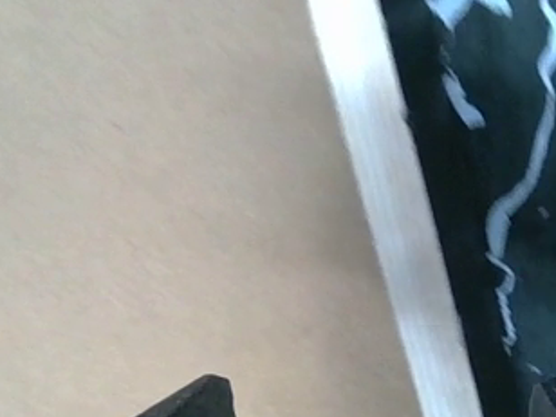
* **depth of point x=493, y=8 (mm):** 151
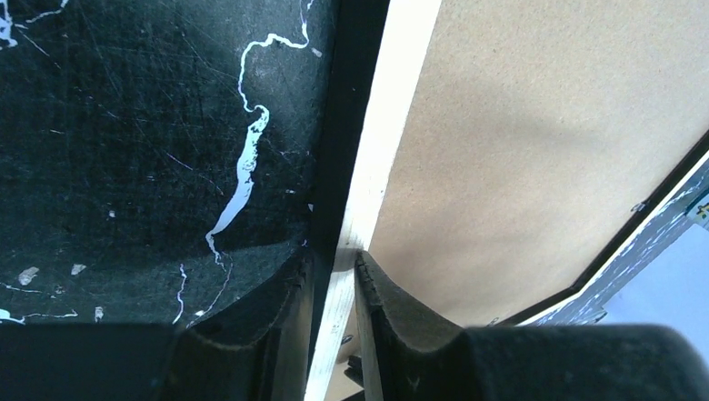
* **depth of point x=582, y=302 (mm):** 584
